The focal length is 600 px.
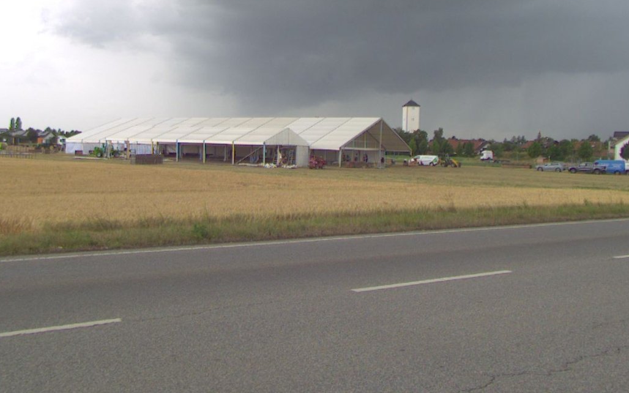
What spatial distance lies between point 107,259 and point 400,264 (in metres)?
4.21

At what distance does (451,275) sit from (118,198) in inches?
438

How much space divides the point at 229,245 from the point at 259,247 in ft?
1.69

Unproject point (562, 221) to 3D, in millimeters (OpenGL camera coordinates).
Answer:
(6149, -567, -16407)

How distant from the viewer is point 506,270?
349 inches

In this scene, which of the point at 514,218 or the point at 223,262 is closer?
the point at 223,262

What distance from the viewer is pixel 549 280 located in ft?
27.0

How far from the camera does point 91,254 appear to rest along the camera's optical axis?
8.76 meters

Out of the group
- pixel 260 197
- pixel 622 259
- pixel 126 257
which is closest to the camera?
pixel 126 257

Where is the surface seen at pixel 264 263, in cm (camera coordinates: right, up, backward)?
(-73, -91, -854)

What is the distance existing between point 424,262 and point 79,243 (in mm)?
5408

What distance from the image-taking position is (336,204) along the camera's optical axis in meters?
18.1

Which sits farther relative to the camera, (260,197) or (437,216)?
(260,197)

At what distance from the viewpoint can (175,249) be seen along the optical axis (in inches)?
372

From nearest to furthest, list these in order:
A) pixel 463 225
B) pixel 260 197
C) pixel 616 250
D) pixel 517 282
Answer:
1. pixel 517 282
2. pixel 616 250
3. pixel 463 225
4. pixel 260 197

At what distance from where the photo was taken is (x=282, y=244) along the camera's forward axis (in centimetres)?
1047

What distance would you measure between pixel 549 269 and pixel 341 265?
2.93 meters

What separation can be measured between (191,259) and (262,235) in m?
3.11

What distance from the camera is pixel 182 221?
1258 centimetres

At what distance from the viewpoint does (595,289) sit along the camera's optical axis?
25.7 ft

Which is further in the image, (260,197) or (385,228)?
(260,197)

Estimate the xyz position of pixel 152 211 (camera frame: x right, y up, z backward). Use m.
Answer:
(-3.92, -0.36, -14.24)

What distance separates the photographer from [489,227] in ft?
47.2
